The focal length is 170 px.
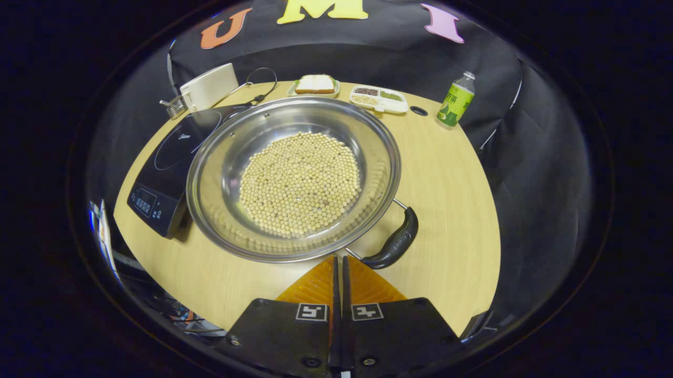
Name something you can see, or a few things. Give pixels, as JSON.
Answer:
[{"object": "cooktop", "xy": [164, 173]}]

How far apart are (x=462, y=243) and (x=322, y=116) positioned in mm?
323

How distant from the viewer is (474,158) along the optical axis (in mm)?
307

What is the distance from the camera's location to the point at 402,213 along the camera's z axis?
230 millimetres

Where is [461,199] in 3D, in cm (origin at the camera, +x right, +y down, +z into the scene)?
(22.1, 1.3, 24.5)

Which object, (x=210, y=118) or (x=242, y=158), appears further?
(x=210, y=118)

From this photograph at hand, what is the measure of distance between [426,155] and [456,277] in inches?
10.22

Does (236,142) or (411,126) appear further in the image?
(411,126)

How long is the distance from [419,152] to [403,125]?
101mm

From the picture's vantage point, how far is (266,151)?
0.246 meters

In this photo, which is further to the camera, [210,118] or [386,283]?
[210,118]

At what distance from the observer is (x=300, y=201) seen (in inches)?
8.48

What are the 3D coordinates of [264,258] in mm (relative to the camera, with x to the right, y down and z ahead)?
(-62, 63, 124)

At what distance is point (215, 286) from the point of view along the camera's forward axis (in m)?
0.155

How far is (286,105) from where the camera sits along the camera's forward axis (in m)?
0.232

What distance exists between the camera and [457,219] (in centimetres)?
22.4

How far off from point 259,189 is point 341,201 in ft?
0.378

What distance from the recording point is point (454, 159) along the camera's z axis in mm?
298
